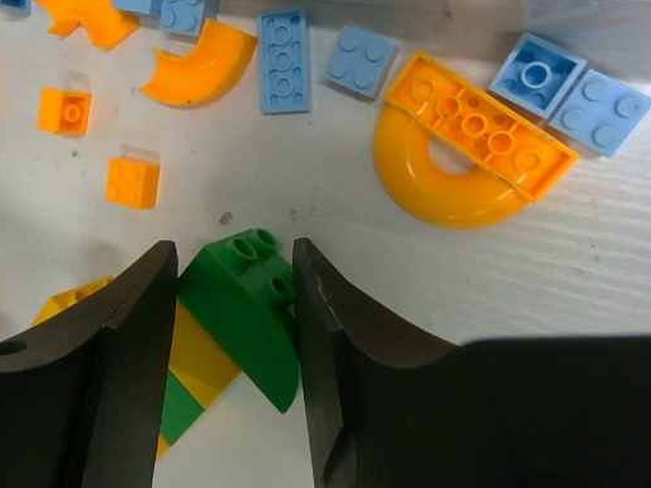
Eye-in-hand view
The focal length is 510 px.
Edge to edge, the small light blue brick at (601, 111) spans 16 mm.
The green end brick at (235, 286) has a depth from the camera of 135 mm.
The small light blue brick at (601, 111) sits 119 mm from the camera.
